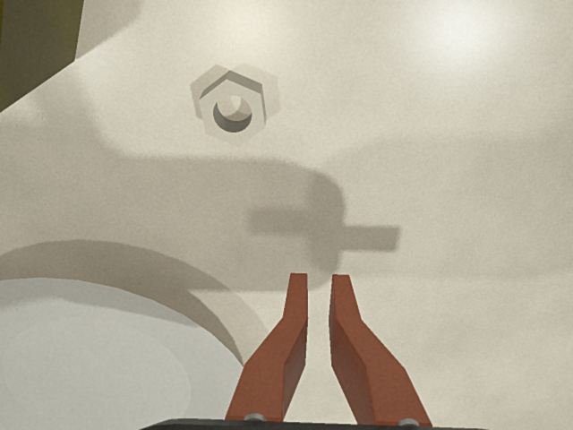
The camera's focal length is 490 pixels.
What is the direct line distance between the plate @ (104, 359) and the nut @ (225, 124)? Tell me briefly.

Close to 12.9 centimetres.

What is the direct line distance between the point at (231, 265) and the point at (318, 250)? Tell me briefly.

Close to 3.6 centimetres.

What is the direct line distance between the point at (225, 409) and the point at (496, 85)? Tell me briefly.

Close to 17.7 centimetres.

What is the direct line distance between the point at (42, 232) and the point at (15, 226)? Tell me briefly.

Close to 1.0 centimetres.

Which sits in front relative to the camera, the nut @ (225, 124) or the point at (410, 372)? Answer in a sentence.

Pretty sure it's the nut @ (225, 124).

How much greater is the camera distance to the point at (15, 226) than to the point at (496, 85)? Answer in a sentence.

The point at (15, 226) is farther by 3.0 centimetres.

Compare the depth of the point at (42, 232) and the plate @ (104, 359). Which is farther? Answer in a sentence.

The plate @ (104, 359) is deeper.

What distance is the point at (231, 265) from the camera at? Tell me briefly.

Roughly 19.7 centimetres from the viewpoint.

